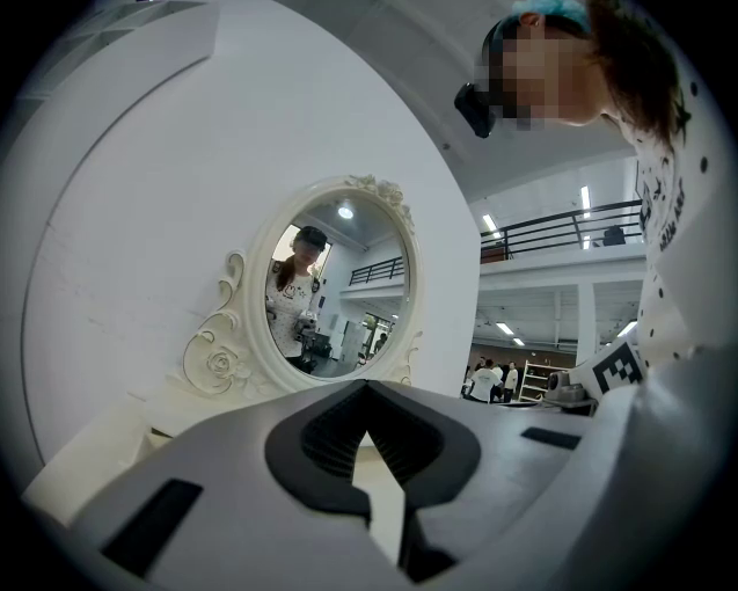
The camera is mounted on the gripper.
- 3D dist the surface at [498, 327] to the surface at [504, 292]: 103 inches
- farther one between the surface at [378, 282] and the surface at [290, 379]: the surface at [378, 282]
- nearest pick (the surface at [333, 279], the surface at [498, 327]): the surface at [333, 279]
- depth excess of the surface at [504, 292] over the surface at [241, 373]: 91 inches
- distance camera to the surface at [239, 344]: 12 inches
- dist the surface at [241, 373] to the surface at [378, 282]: 18 inches
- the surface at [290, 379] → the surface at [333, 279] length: 11 inches
